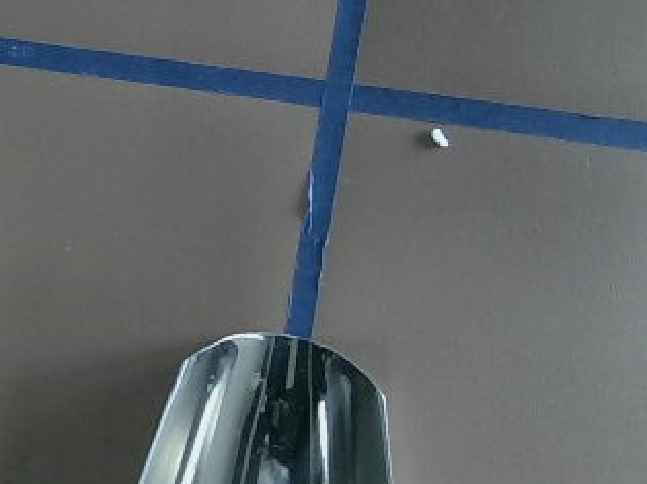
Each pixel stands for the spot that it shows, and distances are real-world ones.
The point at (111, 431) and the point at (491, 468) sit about 136 millimetres from each other.
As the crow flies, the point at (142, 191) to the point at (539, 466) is 172 millimetres.
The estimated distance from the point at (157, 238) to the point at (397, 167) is 91 millimetres.
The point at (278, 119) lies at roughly 349 millimetres from the camera.
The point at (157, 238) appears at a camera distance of 347 millimetres.
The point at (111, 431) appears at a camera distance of 344 millimetres.
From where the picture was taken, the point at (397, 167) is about 349 millimetres away.
